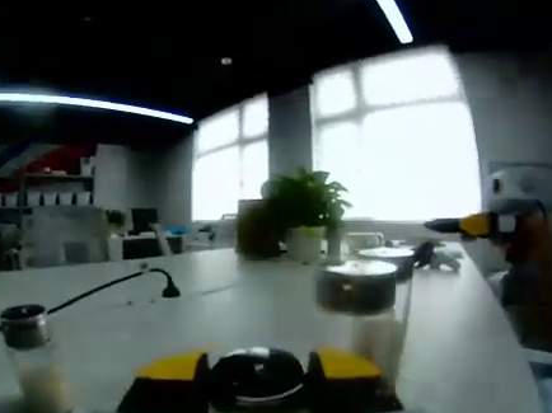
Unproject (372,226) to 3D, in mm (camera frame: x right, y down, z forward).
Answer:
(909, 176, 2394)

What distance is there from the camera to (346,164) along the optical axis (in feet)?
8.732

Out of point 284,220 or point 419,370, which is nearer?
point 419,370

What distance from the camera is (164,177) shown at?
16.228 ft

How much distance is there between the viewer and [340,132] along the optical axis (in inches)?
107.05

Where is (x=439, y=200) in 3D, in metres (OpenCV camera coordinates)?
(1.459, -0.095, 2.053)

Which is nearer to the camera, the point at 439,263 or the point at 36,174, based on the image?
the point at 439,263

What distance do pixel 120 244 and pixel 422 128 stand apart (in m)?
3.282

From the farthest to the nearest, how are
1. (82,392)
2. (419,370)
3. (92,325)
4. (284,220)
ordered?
(284,220) → (92,325) → (419,370) → (82,392)

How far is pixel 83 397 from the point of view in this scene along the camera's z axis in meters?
0.138

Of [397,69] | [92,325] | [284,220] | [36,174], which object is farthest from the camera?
[36,174]

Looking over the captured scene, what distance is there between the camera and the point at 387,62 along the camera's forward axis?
2.356 meters

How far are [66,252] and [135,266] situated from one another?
0.555m

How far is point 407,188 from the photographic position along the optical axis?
225.2 cm

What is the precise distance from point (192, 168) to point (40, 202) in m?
2.846

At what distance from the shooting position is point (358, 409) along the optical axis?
0.058 metres

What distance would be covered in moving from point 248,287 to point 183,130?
15.366ft

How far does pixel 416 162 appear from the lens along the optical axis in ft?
7.223

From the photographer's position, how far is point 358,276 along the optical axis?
0.145 metres

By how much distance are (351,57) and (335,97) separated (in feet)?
1.735

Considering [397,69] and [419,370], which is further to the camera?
[397,69]

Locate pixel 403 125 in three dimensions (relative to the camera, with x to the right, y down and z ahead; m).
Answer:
(1.233, -0.811, 2.279)

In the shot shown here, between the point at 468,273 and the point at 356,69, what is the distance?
2614 mm
